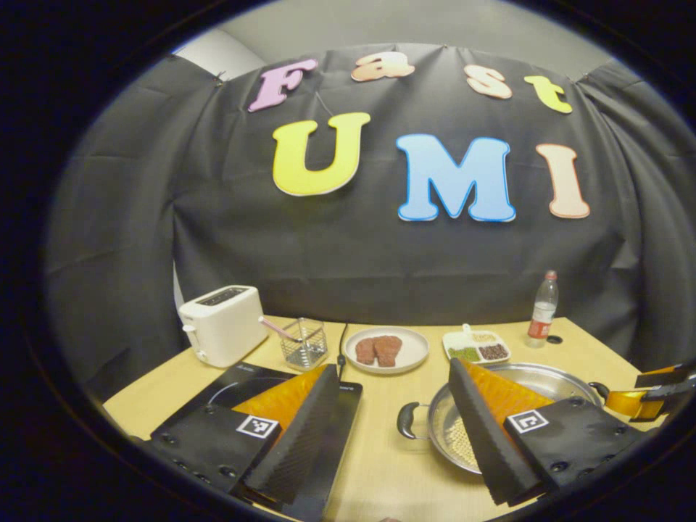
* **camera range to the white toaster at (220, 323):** 0.473 metres.
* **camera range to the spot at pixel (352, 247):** 0.709 metres.
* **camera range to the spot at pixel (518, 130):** 0.527 metres.
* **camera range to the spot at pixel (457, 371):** 0.117 metres.
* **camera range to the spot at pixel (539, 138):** 0.504 metres.
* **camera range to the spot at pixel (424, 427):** 0.272 metres.
